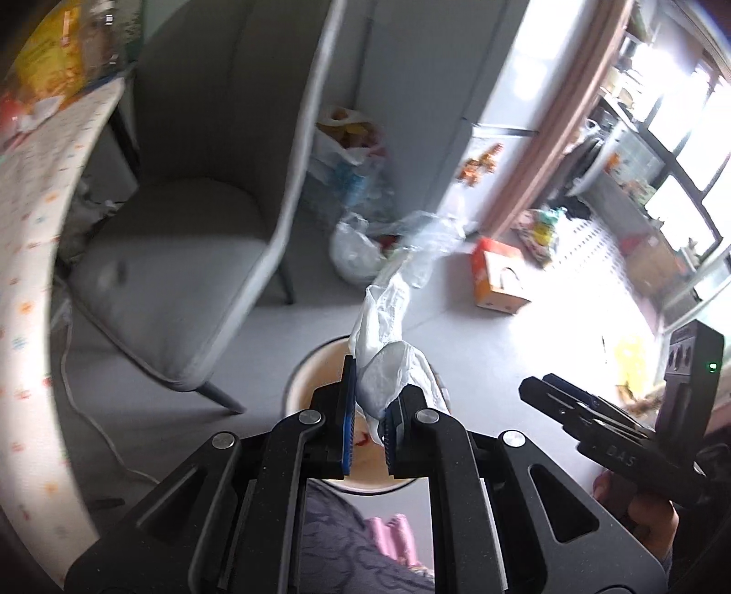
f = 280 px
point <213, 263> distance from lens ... 41.5 centimetres
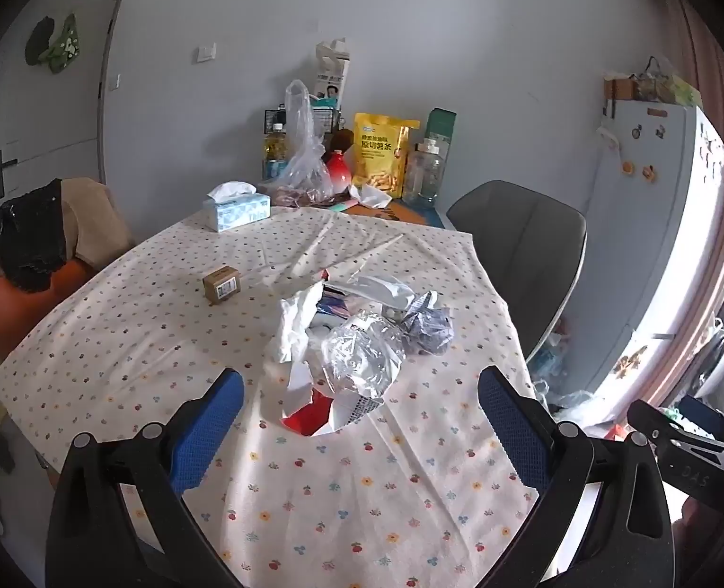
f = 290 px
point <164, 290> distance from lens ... 35.4 centimetres
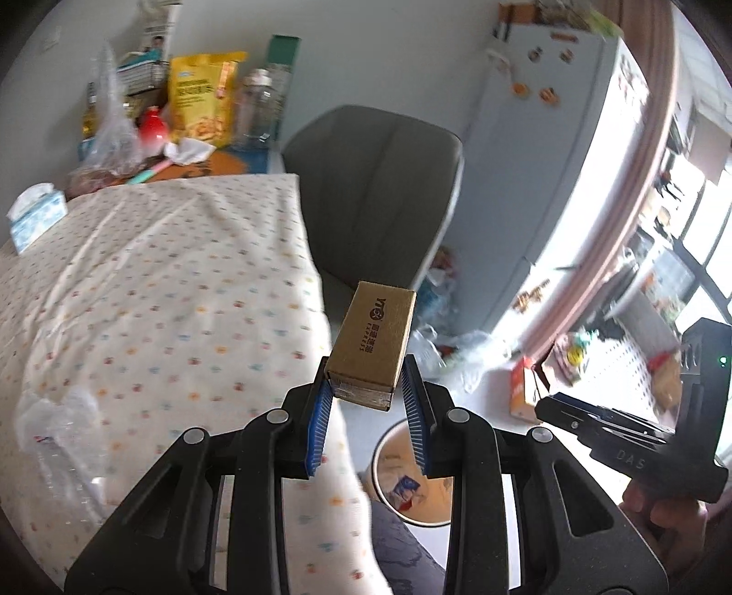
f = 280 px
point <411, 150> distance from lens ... 58.7 centimetres
